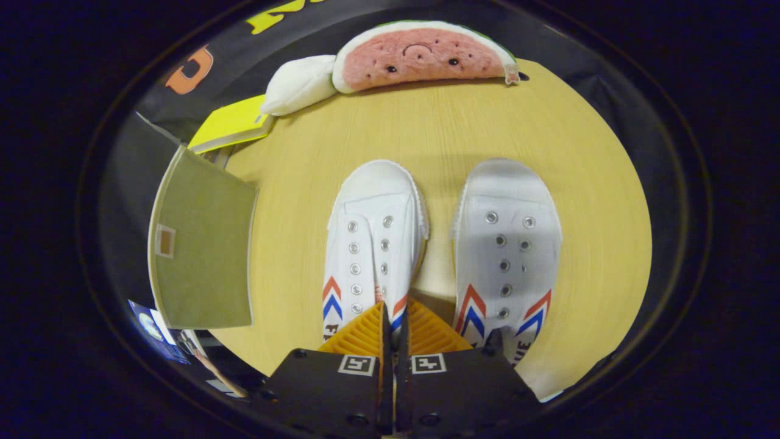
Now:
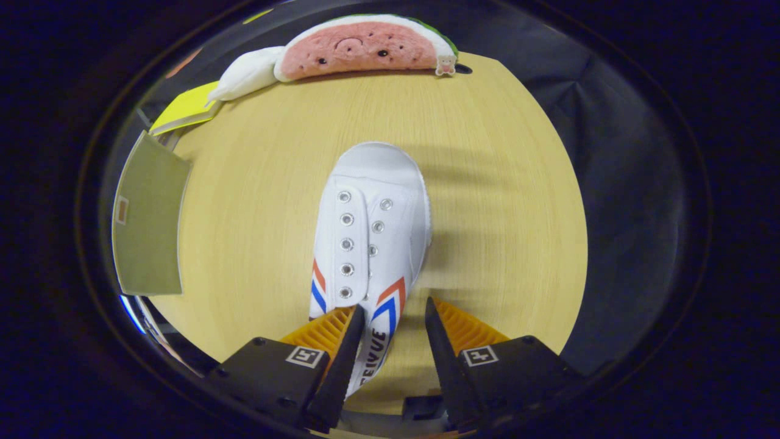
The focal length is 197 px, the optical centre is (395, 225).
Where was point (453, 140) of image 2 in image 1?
[553, 153]
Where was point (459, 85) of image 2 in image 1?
[530, 94]
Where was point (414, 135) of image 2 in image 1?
[521, 148]
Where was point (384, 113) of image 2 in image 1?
[483, 124]
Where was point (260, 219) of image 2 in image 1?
hidden
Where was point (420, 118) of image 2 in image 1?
[518, 130]
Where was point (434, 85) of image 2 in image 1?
[510, 93]
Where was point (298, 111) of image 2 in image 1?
[384, 120]
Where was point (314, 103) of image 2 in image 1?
[399, 113]
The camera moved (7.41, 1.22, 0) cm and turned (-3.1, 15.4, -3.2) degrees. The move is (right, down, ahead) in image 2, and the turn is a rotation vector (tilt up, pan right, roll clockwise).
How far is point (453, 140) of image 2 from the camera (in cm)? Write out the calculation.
Same point in image 1: (553, 153)
Lens distortion: too large to triangulate
Depth by eye ≈ 19.0 cm
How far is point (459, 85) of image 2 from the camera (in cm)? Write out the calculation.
Same point in image 1: (530, 94)
Lens distortion: too large to triangulate
Depth by eye ≈ 21.6 cm
